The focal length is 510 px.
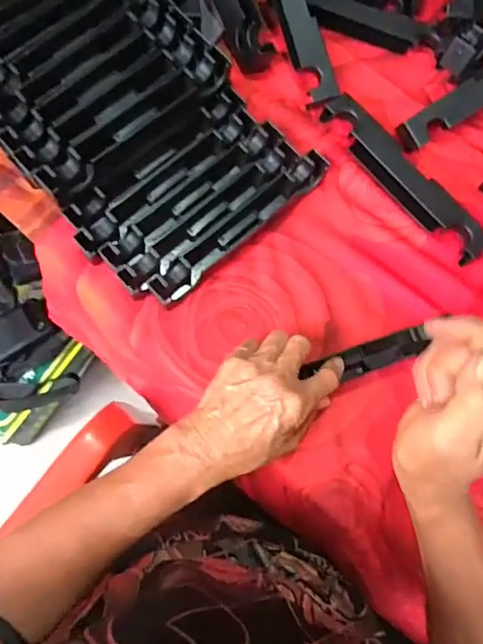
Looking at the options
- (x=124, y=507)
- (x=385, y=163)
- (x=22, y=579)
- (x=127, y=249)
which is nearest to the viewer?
(x=22, y=579)

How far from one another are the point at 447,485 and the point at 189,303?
0.24 m

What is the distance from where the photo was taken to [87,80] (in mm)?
423

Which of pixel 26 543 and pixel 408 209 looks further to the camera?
pixel 408 209

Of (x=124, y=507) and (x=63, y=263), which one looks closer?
(x=124, y=507)

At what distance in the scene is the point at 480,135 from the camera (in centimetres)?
51.0

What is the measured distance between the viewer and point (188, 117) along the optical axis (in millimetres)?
463

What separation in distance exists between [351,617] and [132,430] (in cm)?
23.0

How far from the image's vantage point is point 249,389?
369 mm

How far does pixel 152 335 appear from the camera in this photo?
0.43 meters

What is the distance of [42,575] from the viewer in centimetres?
32.3

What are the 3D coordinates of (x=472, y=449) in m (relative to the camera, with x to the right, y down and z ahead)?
(0.114, 0.063, 0.264)

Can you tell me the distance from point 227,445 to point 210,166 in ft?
0.82

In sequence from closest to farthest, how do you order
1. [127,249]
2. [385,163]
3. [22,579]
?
[22,579] → [127,249] → [385,163]

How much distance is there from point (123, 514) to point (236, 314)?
0.18 meters

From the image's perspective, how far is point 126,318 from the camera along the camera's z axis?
1.425 ft

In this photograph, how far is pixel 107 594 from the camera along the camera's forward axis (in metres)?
0.38

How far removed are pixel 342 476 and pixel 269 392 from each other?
0.369 feet

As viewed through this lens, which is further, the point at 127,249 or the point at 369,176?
the point at 369,176

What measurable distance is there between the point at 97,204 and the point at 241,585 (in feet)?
1.03

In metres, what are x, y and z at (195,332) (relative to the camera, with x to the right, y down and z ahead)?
(-0.040, 0.009, 0.437)

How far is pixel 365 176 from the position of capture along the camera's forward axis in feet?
1.58

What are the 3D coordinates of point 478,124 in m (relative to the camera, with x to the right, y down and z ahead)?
(0.239, -0.199, 0.516)
